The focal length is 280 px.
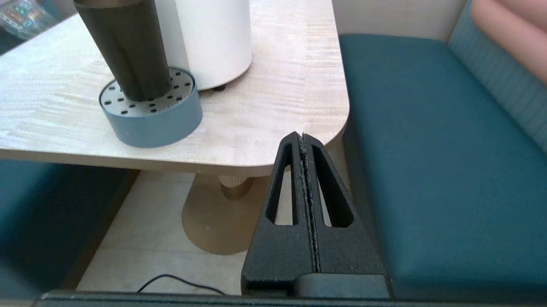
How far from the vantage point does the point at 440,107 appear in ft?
3.018

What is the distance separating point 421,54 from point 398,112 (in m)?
0.475

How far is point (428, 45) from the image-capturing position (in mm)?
1247

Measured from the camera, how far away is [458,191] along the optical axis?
676 mm

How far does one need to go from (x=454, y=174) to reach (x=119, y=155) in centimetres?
76.4

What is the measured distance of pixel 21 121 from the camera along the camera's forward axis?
15.19 inches

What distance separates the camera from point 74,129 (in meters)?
0.374

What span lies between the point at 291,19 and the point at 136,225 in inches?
37.75

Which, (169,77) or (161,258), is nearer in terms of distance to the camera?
(169,77)

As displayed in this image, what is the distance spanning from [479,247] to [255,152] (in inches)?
21.75

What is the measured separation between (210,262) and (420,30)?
4.572 feet

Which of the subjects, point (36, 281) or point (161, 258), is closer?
point (36, 281)

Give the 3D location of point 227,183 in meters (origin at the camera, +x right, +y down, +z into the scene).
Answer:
(-0.192, 0.119, 1.112)

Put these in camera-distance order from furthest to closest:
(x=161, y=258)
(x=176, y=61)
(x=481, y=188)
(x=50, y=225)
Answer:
1. (x=161, y=258)
2. (x=50, y=225)
3. (x=481, y=188)
4. (x=176, y=61)

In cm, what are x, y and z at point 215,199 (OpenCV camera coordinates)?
(-25.6, 19.7, 119.0)

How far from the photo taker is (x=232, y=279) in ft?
3.151

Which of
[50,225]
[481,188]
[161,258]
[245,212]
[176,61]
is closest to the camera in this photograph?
[176,61]

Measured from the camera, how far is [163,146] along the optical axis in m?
0.350

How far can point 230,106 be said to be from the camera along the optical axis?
1.348ft

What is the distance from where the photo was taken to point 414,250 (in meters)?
0.574

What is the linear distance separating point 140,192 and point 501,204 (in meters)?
1.267

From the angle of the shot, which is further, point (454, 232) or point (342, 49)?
point (342, 49)

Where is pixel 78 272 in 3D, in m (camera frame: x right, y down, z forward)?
(-0.668, 0.404, 0.923)
